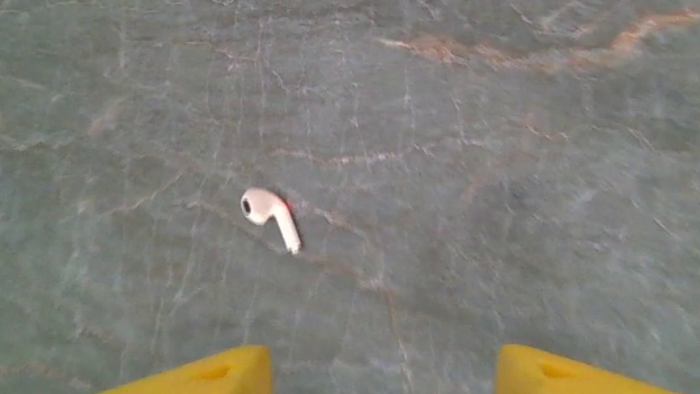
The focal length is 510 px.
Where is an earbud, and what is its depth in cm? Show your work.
Location: (267, 206)
Edges: (244, 192), (299, 234)
Apparent span = sqrt((299 - 244)^2 + (234 - 192)^2) = 69 px
Real span ≈ 3.0 cm
Distance from the camera = focal length * real span / apparent span = 510 * 3.0 / 69 = 22.2 cm
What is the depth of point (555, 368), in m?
0.080
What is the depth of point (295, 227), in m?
0.225
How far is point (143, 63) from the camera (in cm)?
24.8
